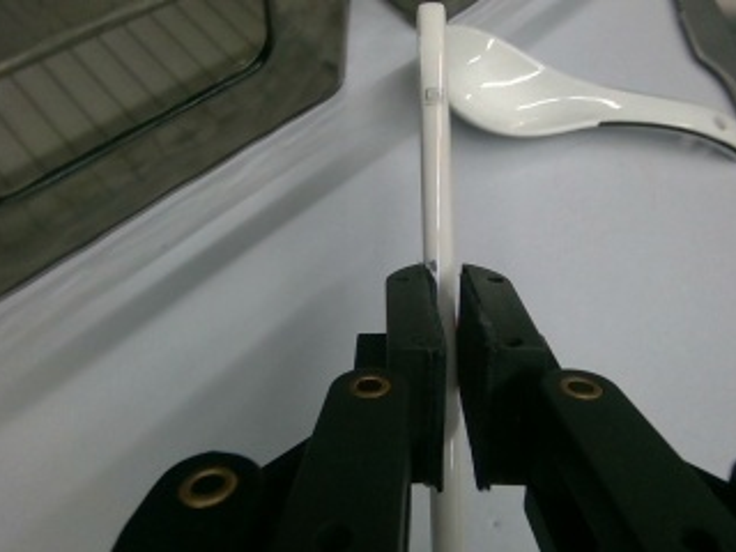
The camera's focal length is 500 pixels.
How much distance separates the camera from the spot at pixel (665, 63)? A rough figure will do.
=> about 0.21 metres
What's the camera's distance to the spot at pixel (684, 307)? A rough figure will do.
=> about 0.16 metres
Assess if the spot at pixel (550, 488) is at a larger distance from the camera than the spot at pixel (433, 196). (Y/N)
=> N
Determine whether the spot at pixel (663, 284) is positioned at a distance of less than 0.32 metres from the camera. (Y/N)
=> Y
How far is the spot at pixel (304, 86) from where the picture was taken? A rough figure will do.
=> about 0.17 metres
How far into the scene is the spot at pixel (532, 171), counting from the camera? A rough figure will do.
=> about 0.18 metres
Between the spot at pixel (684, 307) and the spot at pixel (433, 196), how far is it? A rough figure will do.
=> about 0.11 metres
